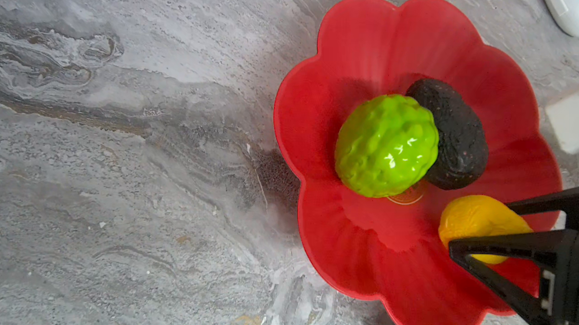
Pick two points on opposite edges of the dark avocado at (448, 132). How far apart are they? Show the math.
Physical size ~ 8.3 cm
Opposite edges: (438, 80), (460, 188)
Apparent size = sqrt((460 - 438)**2 + (188 - 80)**2) = 110 px
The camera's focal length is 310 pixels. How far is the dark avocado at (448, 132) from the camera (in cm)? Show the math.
Depth = focal length * physical size / apparent size = 310 * 8.3 / 110 = 23.4 cm
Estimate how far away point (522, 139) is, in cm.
27.1
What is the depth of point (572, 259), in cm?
16.0
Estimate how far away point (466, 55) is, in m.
0.27
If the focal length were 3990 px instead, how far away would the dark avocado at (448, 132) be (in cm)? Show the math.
Depth = focal length * physical size / apparent size = 3990 * 8.3 / 110 = 301.1 cm
